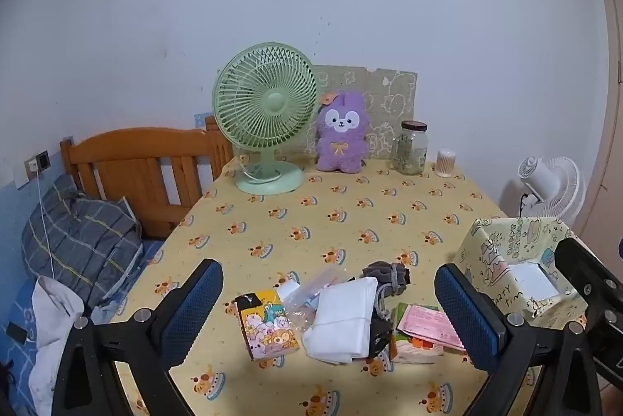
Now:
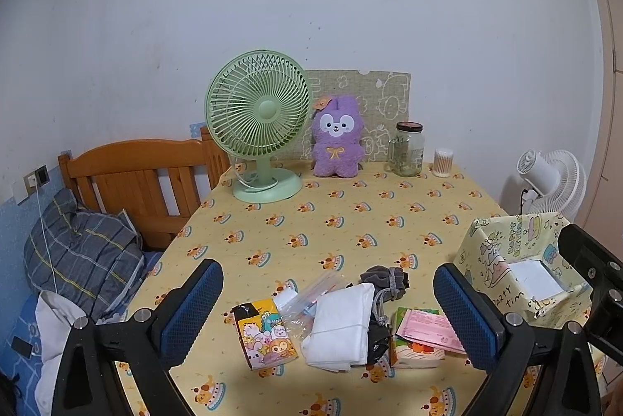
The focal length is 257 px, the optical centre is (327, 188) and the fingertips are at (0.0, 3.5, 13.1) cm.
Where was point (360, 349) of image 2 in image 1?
[362, 342]
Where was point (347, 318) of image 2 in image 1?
[349, 311]
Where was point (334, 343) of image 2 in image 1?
[335, 335]
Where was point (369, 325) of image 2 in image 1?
[371, 318]
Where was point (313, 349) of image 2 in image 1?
[314, 341]
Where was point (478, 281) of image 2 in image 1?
[478, 280]
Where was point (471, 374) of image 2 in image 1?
[469, 371]
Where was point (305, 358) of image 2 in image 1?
[306, 350]
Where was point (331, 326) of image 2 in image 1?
[333, 318]
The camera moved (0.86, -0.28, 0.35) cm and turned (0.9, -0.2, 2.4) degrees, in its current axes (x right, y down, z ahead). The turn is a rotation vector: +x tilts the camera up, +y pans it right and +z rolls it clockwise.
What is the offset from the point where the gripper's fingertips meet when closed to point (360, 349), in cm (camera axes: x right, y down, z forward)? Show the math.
In image 1: (362, 342)
Lens distortion: large, but it has little effect on this depth
Corrected for the turn = (362, 342) rotated by (-0.9, 0.2, -2.4) degrees = (370, 346)
Parallax in x = 370 - 360 = 10 px
Pixels from centre = 370 - 327 = 43 px
Depth = (focal length · move right - pixels from centre · move ahead) / parallax = (257 · 0.86 - 43 · 0.35) / 10 = (221.02 - 15.05) / 10 = 205.97 / 10 = 20.6 cm
Right of the camera ≈ 3.1 cm
Down from the camera ≈ 15.2 cm
From the fingertips = (right, down, depth) - fingertips = (3.1, 15.2, 20.6) - (0.0, 3.5, 13.1) = (3.1, 11.7, 7.5) cm
Between the fingers? no
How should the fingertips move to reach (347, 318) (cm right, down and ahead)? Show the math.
In image 1: (349, 311)
Lens distortion: too large to triangulate
Estimated depth ≈ 22.7 cm
Right of the camera ≈ 2.0 cm
Down from the camera ≈ 12.7 cm
From the fingertips = (right, down, depth) - fingertips = (2.0, 12.7, 22.7) - (0.0, 3.5, 13.1) = (2.0, 9.2, 9.6) cm
Between the fingers? no
